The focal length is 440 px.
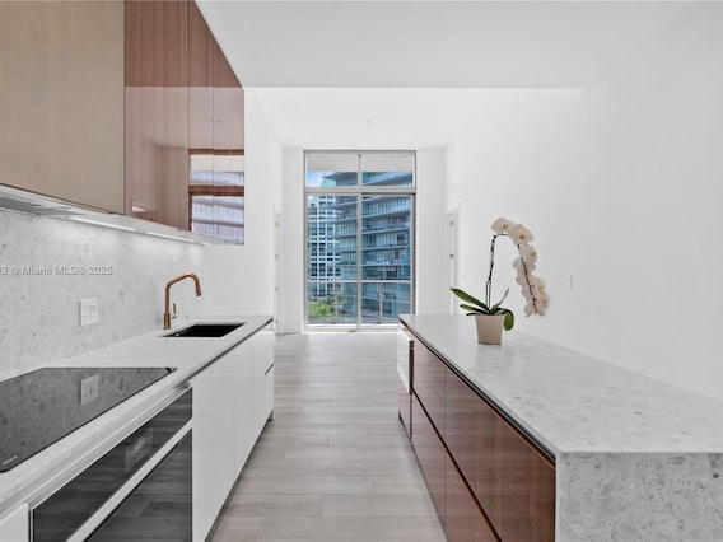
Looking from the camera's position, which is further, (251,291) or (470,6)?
(251,291)

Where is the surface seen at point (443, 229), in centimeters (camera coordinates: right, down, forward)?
(149, -75, 803)

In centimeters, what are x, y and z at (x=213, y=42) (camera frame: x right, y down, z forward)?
(-87, -133, 256)

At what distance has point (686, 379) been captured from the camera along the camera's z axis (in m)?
2.48

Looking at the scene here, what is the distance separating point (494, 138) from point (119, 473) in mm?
5397

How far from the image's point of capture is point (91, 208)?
140cm

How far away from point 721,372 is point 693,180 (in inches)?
40.7

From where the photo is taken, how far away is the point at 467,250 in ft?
21.7

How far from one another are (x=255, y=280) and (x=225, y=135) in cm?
282

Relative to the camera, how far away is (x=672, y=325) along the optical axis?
258 cm

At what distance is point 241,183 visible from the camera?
3216 millimetres

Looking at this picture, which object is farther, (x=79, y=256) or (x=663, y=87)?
(x=663, y=87)

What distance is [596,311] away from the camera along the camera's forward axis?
3.32m

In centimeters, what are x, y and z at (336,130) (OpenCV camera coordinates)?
(-39, -217, 680)

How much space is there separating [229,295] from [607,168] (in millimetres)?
3412

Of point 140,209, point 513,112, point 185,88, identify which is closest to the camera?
point 140,209

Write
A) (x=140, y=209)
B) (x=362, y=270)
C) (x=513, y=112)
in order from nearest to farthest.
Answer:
(x=140, y=209), (x=513, y=112), (x=362, y=270)

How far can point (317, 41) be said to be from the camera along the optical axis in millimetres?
2566

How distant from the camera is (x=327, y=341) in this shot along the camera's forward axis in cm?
694

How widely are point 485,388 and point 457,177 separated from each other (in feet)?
20.1

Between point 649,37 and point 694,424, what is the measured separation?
2.50 meters

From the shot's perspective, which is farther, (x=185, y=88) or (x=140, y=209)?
(x=185, y=88)

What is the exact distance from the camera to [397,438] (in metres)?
3.13
